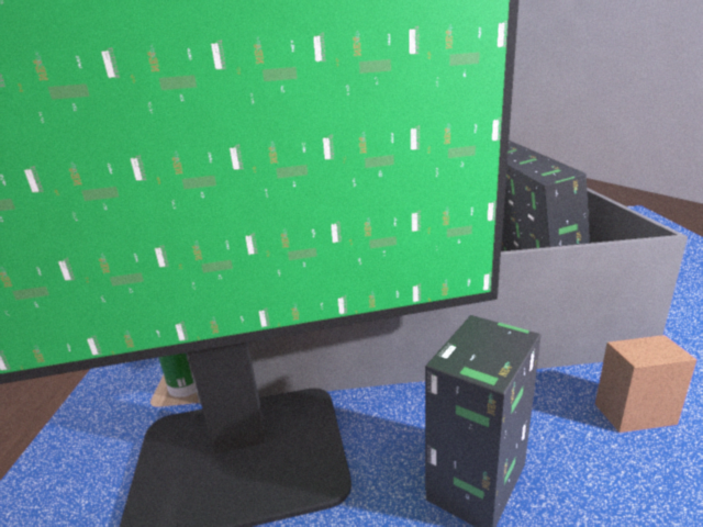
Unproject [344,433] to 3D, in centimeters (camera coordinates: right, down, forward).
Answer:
(-0.8, 19.3, 52.2)

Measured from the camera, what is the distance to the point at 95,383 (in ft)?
2.090

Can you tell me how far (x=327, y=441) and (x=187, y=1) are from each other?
0.427 m

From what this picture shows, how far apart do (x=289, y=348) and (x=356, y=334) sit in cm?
8.3

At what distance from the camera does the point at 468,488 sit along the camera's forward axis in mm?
395

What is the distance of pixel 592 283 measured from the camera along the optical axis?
21.70 inches

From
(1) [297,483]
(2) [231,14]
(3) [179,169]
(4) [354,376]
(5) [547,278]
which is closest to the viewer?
(2) [231,14]

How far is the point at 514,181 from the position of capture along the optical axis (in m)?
0.705

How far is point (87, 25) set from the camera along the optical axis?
1.027ft

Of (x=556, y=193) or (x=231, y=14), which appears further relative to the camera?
(x=556, y=193)

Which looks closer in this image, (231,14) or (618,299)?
(231,14)

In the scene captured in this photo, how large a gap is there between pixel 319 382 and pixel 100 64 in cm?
41.3

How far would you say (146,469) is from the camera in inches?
18.97

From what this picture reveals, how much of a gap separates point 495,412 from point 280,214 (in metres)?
0.234

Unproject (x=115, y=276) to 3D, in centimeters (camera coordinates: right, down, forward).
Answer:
(-19.8, 1.1, 38.6)

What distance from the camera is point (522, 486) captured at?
1.453ft

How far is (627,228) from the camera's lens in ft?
2.071
